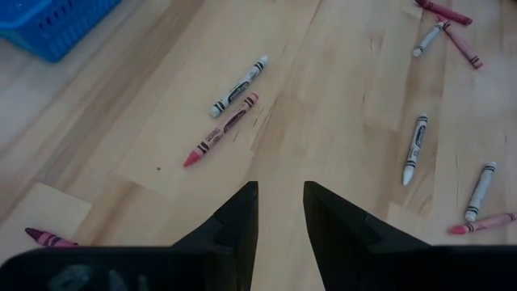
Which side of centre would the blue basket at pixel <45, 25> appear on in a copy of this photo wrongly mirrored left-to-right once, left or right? right
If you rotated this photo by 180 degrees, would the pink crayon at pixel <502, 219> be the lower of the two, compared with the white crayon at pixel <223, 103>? no
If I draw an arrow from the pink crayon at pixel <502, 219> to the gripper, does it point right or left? left
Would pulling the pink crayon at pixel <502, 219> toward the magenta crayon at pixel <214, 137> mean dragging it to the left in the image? yes
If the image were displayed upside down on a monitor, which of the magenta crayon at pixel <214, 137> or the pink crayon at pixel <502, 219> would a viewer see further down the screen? the magenta crayon
